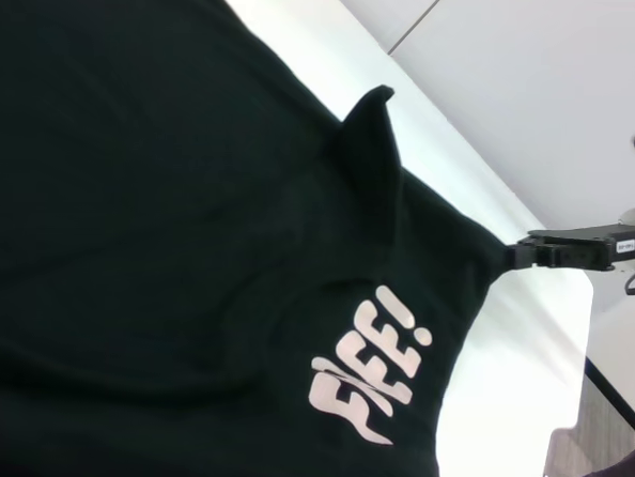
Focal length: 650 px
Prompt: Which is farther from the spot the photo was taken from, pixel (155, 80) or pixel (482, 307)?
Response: Pixel (482, 307)

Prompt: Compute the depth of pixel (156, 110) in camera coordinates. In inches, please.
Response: About 16.9 inches

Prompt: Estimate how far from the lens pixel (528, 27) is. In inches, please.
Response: About 32.7 inches

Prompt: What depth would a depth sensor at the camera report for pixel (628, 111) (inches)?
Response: About 32.2 inches

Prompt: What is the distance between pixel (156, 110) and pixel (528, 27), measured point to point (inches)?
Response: About 22.6 inches

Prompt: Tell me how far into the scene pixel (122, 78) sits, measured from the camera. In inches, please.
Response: About 16.6 inches

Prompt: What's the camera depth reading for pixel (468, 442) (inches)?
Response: About 17.2 inches

